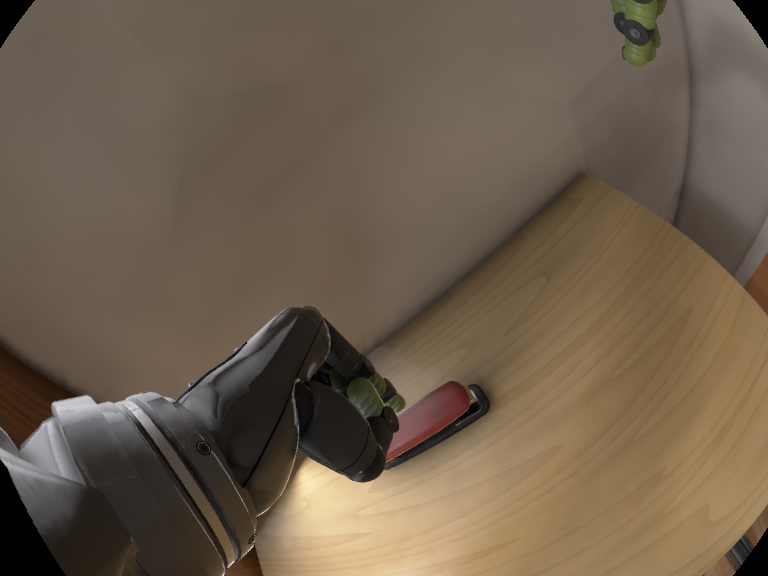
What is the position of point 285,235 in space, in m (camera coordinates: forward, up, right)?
(0.229, 0.047, -0.088)

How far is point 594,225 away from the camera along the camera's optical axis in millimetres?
260

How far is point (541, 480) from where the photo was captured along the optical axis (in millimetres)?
176

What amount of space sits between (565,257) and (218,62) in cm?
38.3

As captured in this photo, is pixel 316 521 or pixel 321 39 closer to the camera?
pixel 321 39

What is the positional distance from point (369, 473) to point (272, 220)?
0.202 meters

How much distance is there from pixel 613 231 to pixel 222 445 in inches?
15.09

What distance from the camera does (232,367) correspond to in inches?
3.11

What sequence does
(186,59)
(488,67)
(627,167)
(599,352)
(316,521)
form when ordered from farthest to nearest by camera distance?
1. (627,167)
2. (316,521)
3. (599,352)
4. (488,67)
5. (186,59)

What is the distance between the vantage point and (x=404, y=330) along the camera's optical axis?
360 mm

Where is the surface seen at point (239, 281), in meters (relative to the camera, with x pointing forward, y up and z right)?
(0.239, 0.006, -0.140)

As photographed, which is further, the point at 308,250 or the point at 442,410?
the point at 308,250

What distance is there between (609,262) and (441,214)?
20.3cm

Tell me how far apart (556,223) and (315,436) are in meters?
0.352

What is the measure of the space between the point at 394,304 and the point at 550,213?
0.794 feet

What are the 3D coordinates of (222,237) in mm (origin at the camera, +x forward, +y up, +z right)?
(207, 44, -141)

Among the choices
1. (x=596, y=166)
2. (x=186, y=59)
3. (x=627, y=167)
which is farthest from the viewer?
(x=627, y=167)

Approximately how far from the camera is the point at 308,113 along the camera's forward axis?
172mm

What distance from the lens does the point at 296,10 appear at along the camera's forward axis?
0.374 feet

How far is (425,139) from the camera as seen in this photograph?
215mm

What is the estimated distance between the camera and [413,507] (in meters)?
0.227

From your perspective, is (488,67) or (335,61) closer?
(335,61)

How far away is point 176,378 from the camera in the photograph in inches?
11.13
